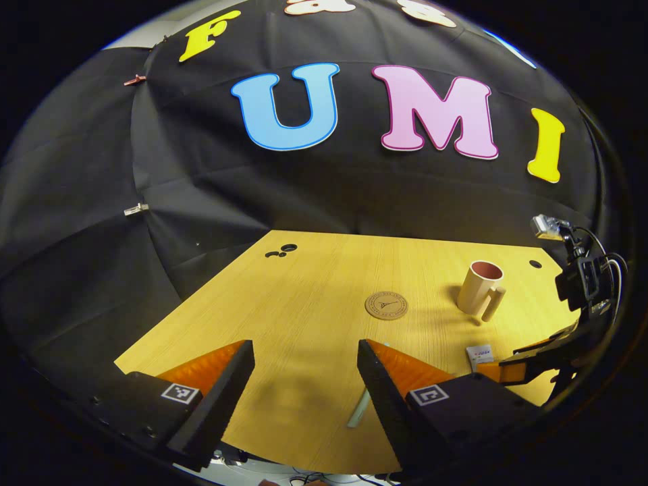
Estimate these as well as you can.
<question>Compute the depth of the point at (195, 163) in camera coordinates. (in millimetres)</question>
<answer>624 mm.</answer>
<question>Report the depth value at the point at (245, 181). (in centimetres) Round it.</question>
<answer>66 cm.</answer>
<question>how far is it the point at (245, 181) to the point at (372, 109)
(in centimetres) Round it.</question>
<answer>47 cm.</answer>
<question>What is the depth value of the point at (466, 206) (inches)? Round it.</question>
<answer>22 in.</answer>
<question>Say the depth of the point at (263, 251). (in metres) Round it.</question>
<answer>0.67 m.</answer>
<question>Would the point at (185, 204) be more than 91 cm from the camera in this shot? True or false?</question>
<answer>False.</answer>
